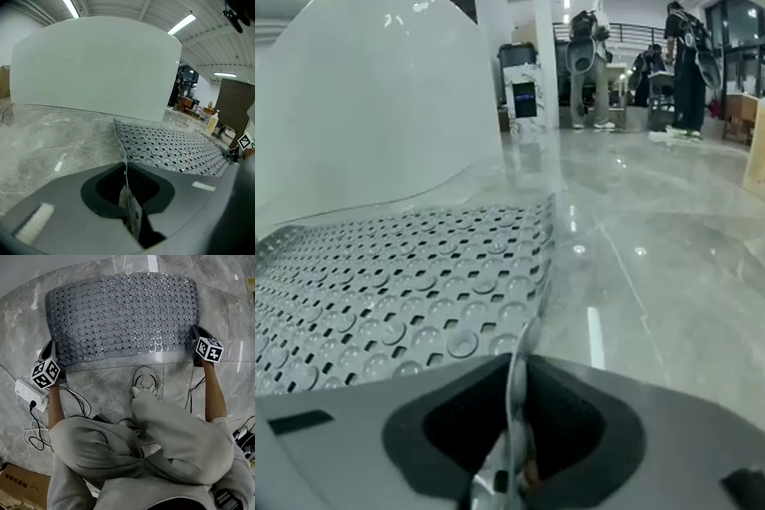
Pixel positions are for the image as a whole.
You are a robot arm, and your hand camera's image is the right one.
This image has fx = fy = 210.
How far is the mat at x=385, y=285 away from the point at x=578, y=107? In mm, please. 2663mm
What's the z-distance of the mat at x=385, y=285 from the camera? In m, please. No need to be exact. 0.19m
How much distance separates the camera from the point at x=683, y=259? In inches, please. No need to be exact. 6in
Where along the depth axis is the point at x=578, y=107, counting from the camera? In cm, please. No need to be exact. 200cm
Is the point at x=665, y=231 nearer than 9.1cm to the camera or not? No
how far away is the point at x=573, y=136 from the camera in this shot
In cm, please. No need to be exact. 127cm
